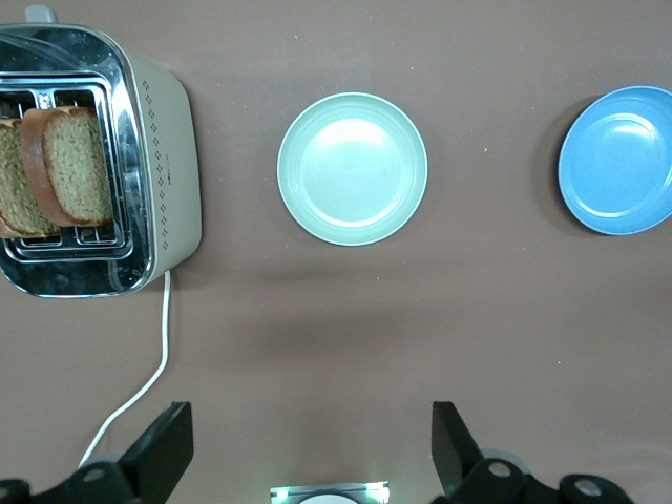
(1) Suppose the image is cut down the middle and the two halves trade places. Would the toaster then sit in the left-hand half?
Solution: no
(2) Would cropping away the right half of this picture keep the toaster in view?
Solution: yes
